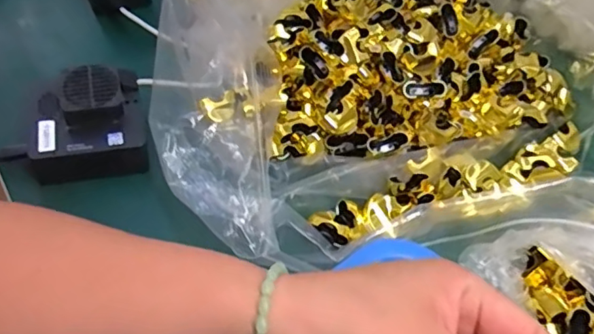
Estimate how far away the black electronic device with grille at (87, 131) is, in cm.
37.1
